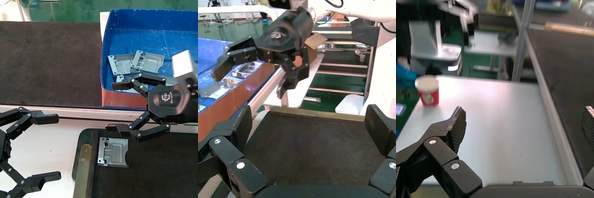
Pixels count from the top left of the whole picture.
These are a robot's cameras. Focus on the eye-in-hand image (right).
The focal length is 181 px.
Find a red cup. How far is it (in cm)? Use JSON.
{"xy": [428, 91], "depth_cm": 64.6}
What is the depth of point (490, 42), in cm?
143.4
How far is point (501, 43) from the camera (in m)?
1.439
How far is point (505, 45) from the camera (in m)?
1.417
